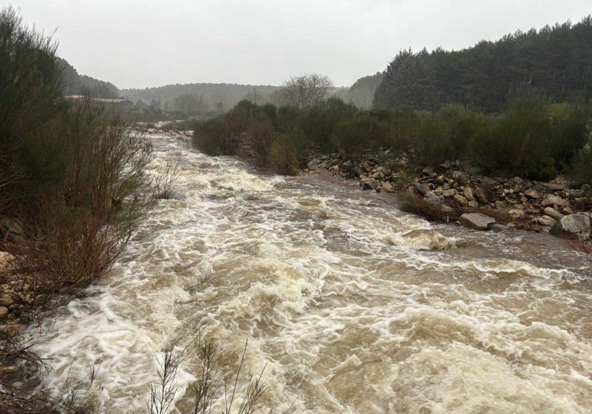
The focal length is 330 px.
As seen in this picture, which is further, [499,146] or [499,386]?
[499,146]

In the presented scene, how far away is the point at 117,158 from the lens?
4.53 m

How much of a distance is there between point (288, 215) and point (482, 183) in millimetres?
4747

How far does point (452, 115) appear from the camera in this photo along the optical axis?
1194 centimetres

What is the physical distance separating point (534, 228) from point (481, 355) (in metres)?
4.26

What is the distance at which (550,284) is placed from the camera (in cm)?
410

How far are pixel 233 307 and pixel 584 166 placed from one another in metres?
7.59

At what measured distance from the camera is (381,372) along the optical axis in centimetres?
268

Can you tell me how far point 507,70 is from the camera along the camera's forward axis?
31.3m

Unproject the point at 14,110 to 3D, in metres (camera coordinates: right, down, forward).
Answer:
(-3.52, -1.21, 4.07)

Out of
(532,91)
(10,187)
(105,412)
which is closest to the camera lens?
(105,412)

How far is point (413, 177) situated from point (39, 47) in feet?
30.5

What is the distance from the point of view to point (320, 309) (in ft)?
12.0

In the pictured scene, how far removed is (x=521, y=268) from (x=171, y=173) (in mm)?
9864

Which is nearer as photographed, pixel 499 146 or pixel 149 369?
pixel 149 369

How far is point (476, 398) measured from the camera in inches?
94.7

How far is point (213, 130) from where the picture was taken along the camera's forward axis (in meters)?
15.5

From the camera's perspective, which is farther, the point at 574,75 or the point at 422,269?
the point at 574,75

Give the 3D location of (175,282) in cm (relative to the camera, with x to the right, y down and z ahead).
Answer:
(-150, 94, 405)

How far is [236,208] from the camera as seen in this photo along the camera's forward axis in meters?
7.57

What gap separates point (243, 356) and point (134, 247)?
3291 mm

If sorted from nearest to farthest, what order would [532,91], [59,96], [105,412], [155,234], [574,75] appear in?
[105,412] → [155,234] → [59,96] → [532,91] → [574,75]

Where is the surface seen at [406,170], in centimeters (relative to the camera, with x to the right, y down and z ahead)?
(324, -108, 953)
